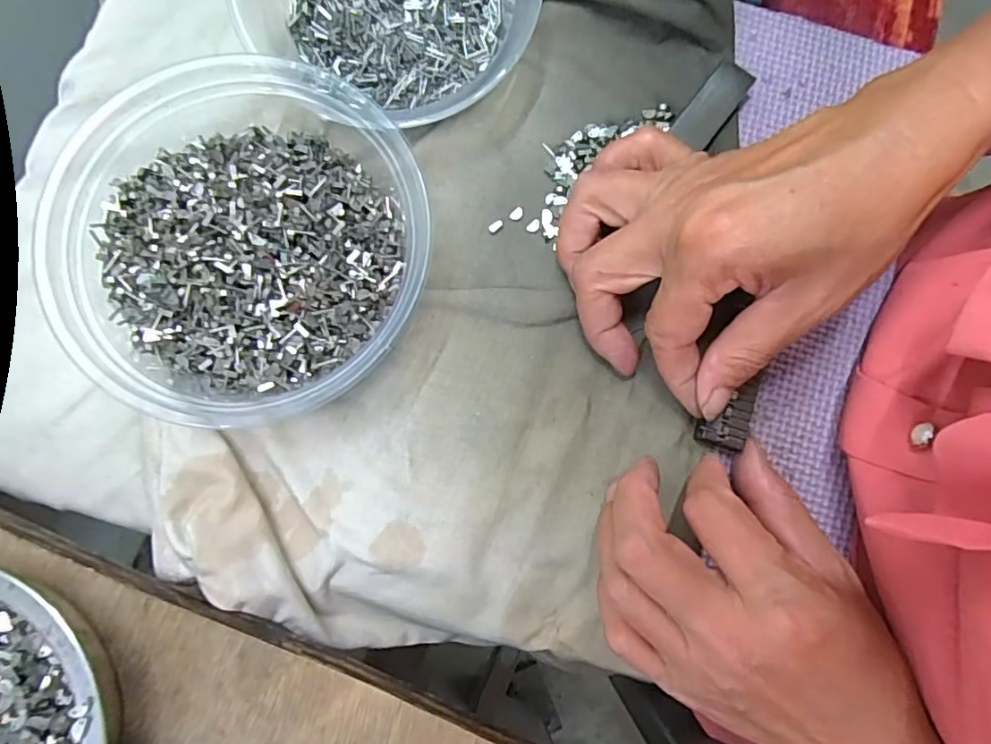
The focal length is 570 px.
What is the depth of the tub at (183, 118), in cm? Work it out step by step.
Endpoints: (30, 242), (431, 240)
Real size ≈ 15.7 cm
Apparent size = sqrt((431 - 30)^2 + (242 - 240)^2) = 401 px
Depth = focal length * real size / apparent size = 570 * 15.7 / 401 = 22.3 cm
